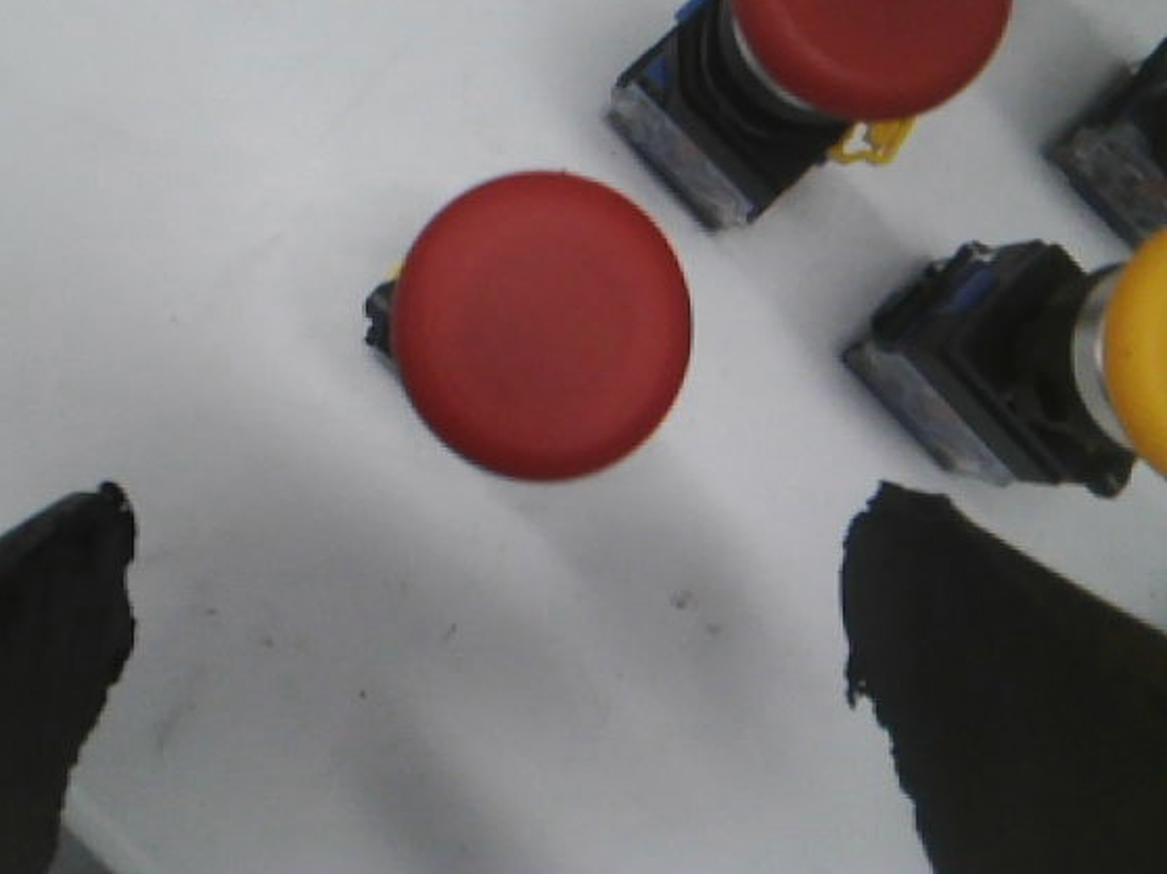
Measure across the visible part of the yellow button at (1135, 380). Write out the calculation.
Real size ≈ 2.6 cm
Edges: (1135, 256), (1135, 448)
Apparent size = 448 − 256 = 192 px
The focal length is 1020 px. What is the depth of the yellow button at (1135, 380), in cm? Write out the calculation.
Depth = focal length × real size / apparent size = 1020 × 2.6 / 192 = 13.8 cm
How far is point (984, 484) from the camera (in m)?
0.211
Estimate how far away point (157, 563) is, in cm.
18.9
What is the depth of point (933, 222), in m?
0.214
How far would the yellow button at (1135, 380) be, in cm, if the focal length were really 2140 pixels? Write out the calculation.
Depth = focal length × real size / apparent size = 2140 × 2.6 / 192 = 29.0 cm
